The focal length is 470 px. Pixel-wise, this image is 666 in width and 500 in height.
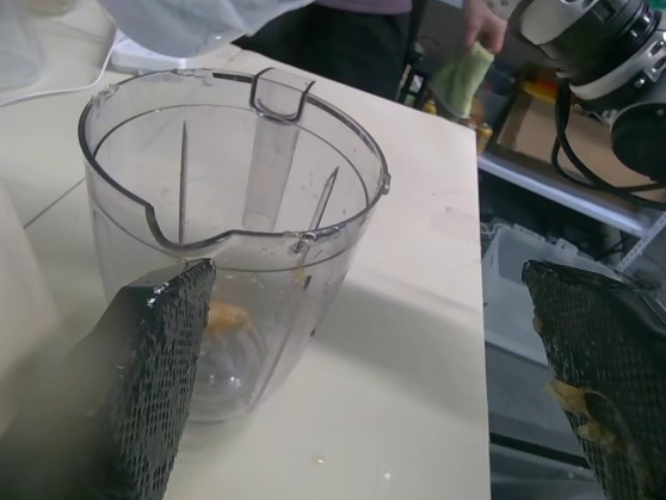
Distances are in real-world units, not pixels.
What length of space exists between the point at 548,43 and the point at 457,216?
26.9cm

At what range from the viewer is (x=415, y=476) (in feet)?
0.984

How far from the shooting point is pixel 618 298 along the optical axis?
0.075 metres

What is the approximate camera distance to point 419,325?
395mm

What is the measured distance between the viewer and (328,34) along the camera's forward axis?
0.806 m

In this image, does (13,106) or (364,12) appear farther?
(364,12)

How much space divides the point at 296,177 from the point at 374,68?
64.5 centimetres

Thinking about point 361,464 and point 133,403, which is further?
point 361,464

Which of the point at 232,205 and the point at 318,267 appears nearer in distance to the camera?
the point at 318,267

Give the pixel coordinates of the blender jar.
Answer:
(232,238)

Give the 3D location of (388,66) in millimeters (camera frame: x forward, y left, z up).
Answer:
(842, -100, 333)

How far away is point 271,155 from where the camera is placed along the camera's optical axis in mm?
266

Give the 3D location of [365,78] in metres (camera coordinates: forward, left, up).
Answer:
(0.841, -0.059, 0.311)

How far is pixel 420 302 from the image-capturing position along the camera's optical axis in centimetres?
41.4

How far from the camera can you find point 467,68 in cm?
93.1

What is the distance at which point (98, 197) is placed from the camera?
0.540 feet

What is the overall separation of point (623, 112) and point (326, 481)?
0.940 ft
